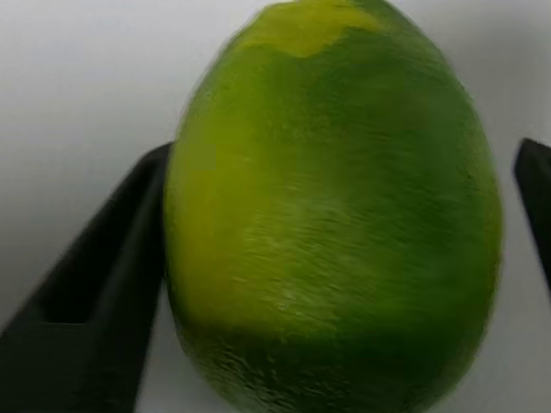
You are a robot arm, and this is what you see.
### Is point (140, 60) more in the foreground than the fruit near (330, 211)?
no

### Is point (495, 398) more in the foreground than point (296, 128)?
no

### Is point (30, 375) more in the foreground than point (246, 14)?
yes

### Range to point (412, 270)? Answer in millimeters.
76

